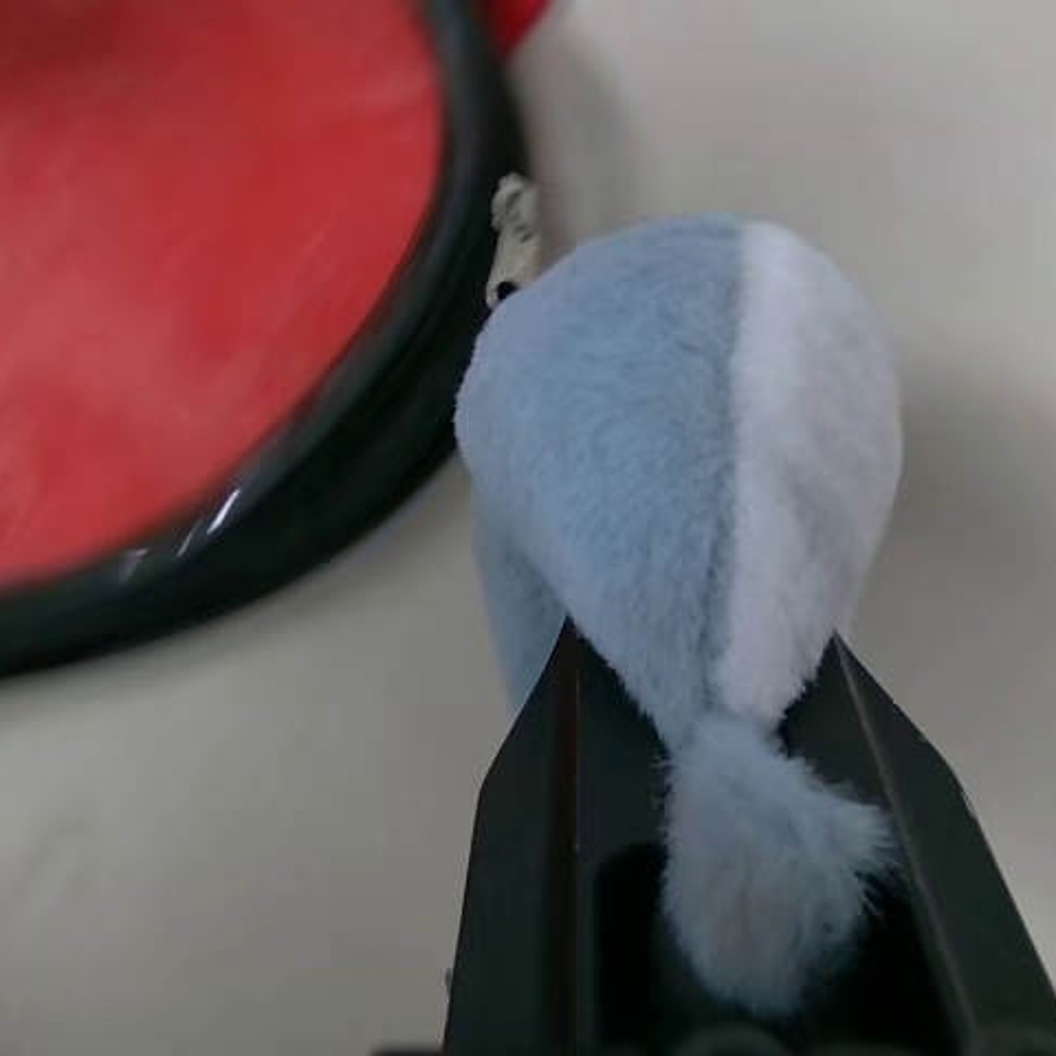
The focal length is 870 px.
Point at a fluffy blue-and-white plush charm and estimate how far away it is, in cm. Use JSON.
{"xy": [678, 419], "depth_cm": 6.9}
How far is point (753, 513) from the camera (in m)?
0.07
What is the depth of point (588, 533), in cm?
6.9
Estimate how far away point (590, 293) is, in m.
0.08
